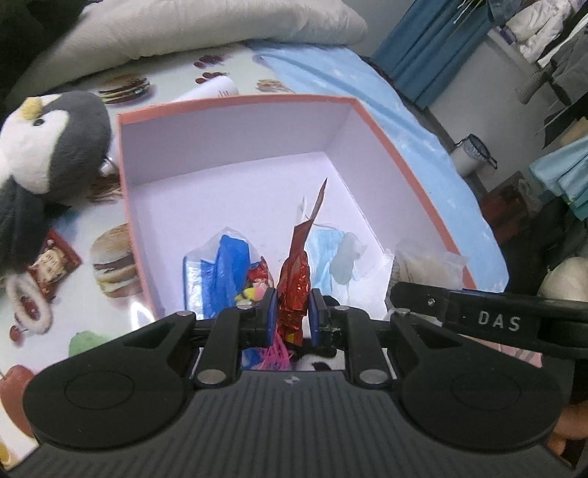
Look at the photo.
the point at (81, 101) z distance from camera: 0.216 metres.
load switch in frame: No.
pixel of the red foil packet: (294, 291)
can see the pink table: No.
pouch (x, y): (425, 264)
